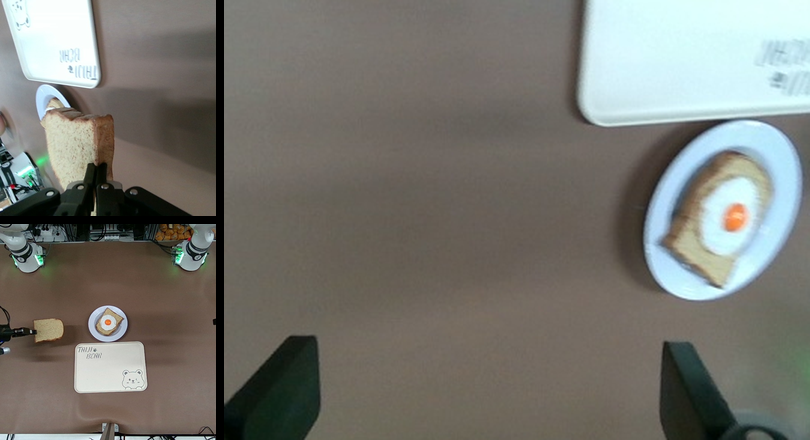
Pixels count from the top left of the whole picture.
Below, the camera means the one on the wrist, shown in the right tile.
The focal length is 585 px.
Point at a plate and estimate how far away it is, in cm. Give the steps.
Position in the image: (779, 234)
Opposite edges: (679, 298), (765, 124)
Size in pixels = √((765 − 679)² + (298 − 124)²) = 194 px
Real size ≈ 21.9 cm
Distance = focal length × real size ÷ size in pixels = 585 × 21.9 ÷ 194 = 66.0 cm
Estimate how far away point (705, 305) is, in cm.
73.9
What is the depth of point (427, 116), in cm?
51.5
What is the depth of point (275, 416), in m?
0.12
